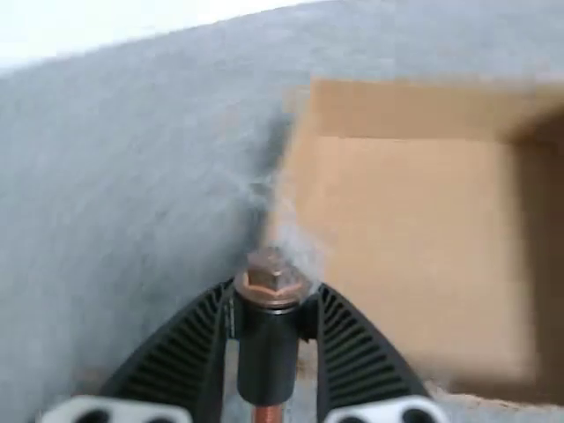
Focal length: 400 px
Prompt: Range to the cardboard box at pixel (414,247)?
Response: Around 22.3 cm.

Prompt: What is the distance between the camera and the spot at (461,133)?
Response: 24.0 cm from the camera.

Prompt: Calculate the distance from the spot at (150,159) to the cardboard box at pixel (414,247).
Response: It's about 19.2 cm.

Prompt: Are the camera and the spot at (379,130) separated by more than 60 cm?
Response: no

